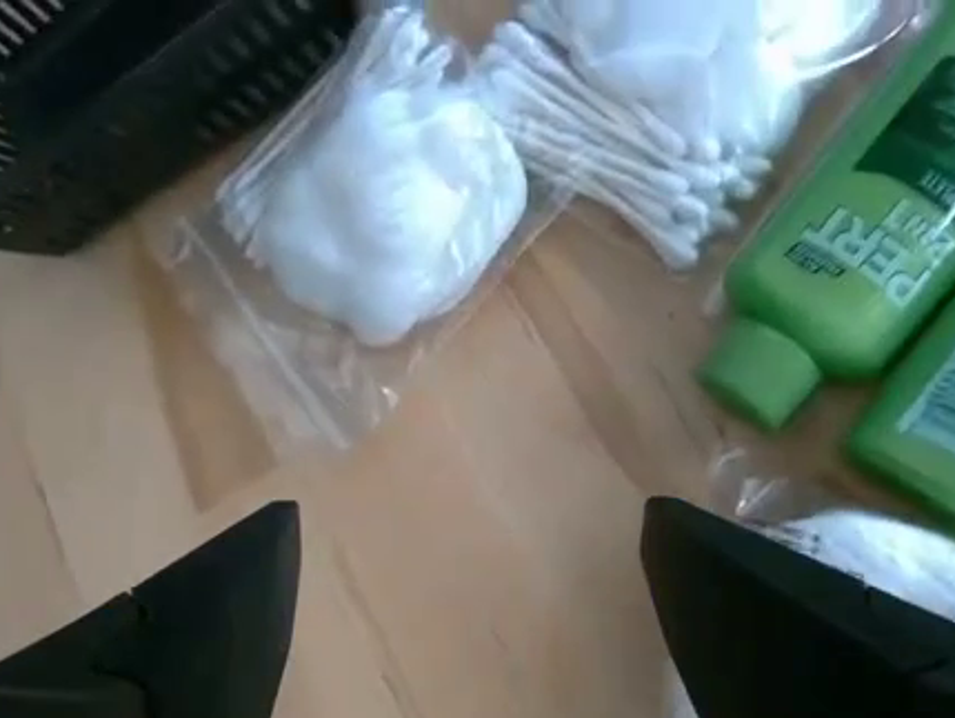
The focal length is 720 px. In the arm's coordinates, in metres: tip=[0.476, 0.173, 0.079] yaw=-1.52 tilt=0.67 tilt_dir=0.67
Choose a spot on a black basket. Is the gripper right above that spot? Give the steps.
Black basket: pixel (43, 103)
Where the gripper would land: (590, 525)
Error right in the image ≈ -0.189 m
Error up in the image ≈ 0.154 m
Image right, in the arm's axes = (cos(yaw), sin(yaw)) = (cos(-1.52), sin(-1.52)) = (0.051, -0.999)
Image up, in the arm's axes = (-sin(yaw), cos(yaw)) = (0.999, 0.051)
Move = error right × image right + error up × image up = -0.189 × (0.051, -0.999) + 0.154 × (0.999, 0.051) = (0.144, 0.197) m
Goal = tip + move = (0.476, 0.173) + (0.144, 0.197) = (0.620, 0.370) m
Distance to move = √(0.144² + 0.197²) = 0.244 m
Lined up (within 0.02 m)? 0.244 ≥ 0.02, so no
